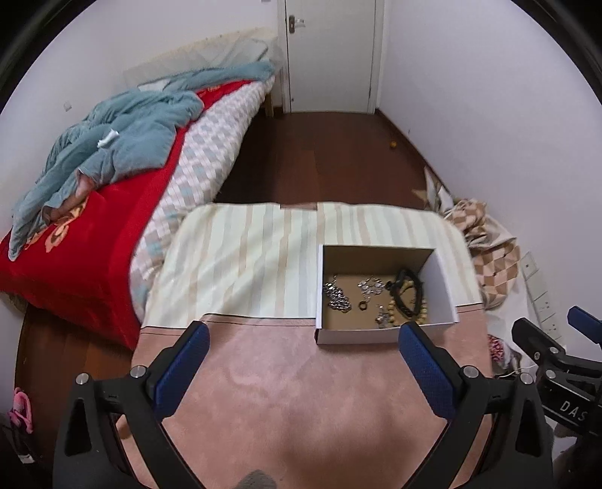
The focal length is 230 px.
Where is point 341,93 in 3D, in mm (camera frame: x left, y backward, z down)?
(-378, -1821, -1576)

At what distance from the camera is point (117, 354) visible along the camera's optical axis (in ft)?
2.122

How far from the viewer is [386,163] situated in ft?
4.519

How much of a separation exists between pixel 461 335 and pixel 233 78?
1.812m

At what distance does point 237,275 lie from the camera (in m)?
0.356

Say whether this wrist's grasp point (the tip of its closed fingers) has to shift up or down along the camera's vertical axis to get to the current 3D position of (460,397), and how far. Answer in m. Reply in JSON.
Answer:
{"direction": "down", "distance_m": 0.017}

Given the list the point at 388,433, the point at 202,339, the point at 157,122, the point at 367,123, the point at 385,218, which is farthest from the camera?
the point at 367,123

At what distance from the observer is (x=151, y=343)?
0.935 feet

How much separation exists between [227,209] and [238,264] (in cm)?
15.4

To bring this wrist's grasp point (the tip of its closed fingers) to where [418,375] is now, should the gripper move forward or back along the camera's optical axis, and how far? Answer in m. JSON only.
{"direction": "back", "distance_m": 0.045}

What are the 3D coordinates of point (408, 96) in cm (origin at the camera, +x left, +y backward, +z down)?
(-78.8, -129.2, -118.7)

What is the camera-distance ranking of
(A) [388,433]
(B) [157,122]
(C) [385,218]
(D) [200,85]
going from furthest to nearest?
(D) [200,85], (B) [157,122], (C) [385,218], (A) [388,433]

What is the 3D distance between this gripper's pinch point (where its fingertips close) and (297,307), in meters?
0.207

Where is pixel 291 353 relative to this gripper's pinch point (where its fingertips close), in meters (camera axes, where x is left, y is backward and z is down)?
(0.016, -0.162, 0.098)

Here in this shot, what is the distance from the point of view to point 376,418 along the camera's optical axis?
0.233 metres

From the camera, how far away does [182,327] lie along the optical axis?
1.007ft

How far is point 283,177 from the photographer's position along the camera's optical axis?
1277 mm

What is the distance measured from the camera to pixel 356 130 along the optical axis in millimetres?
1694

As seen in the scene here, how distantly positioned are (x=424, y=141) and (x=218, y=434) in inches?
67.26

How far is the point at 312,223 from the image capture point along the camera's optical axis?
1.383 feet

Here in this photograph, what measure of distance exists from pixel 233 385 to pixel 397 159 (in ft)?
5.290

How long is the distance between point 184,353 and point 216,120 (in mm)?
899

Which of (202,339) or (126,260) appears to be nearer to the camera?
(202,339)

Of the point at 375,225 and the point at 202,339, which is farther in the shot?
the point at 375,225

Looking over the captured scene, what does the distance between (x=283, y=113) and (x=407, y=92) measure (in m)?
1.200

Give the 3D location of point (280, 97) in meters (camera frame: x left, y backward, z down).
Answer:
(0.214, -1.857, -1.524)
